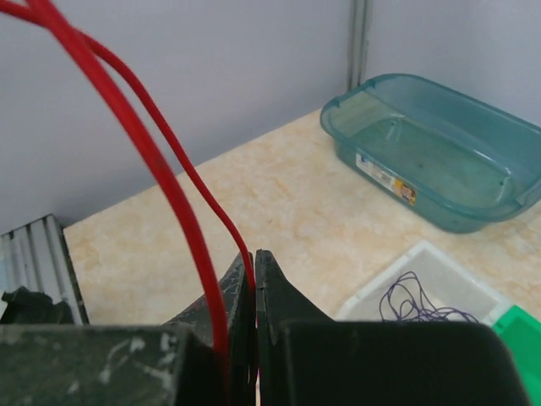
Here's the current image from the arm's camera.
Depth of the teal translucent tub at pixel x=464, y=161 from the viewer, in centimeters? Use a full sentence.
The teal translucent tub at pixel x=464, y=161 sits 66.5 cm from the camera.

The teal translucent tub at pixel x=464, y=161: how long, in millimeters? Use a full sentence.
The length of the teal translucent tub at pixel x=464, y=161 is about 374 mm.

